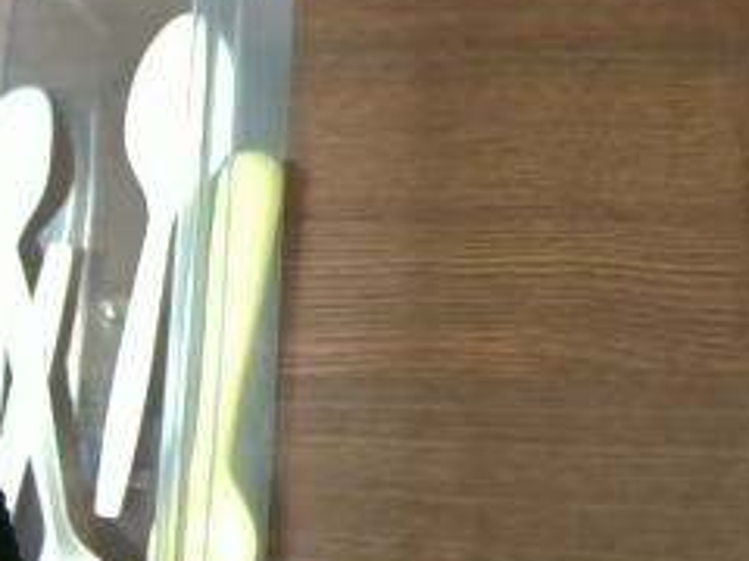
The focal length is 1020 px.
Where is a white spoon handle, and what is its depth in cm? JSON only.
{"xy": [123, 372], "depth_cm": 34.1}
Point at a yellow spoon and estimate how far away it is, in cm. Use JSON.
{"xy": [220, 528], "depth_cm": 31.6}
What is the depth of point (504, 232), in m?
0.343
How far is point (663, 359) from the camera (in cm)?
33.0
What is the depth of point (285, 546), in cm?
32.7
